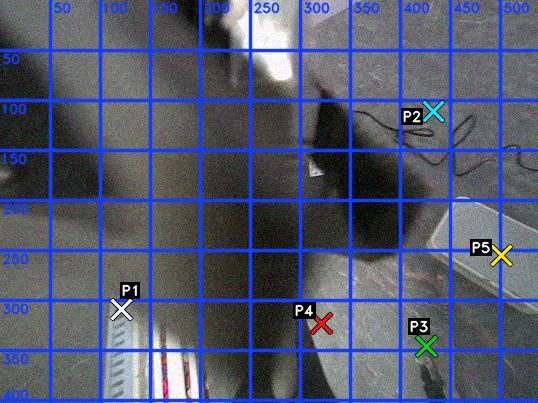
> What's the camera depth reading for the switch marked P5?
0.212 m
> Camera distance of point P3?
0.223 m
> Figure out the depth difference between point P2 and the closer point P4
0.056 m
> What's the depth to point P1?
0.355 m
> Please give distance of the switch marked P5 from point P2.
0.205 m
